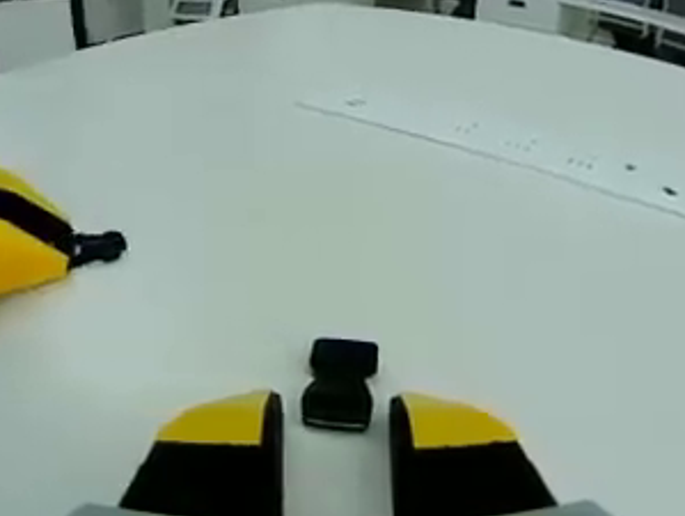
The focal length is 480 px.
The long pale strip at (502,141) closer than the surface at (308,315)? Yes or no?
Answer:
no
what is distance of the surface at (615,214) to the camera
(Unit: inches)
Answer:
8.8 in
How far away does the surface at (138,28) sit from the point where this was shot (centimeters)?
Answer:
376.0 cm
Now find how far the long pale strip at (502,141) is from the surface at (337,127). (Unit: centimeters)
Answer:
11.1 cm
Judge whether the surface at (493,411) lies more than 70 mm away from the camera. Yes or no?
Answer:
yes
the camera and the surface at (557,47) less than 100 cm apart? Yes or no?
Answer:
yes
